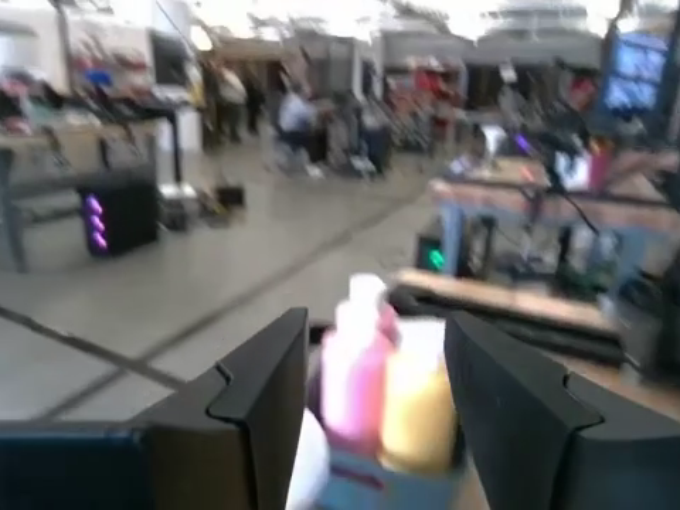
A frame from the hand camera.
At what distance from the camera does point column 94, row 252 appear (centimeters)?
325 centimetres
At what distance from the camera does the yellow bottle located at column 422, row 404 appear (centimeters)?
30 centimetres
At what distance from the camera does the pink bottle located at column 354, row 360 appear (centimeters)?
32 centimetres
At what distance from the camera does point column 10, row 23 appear (centimeters)?
347 centimetres
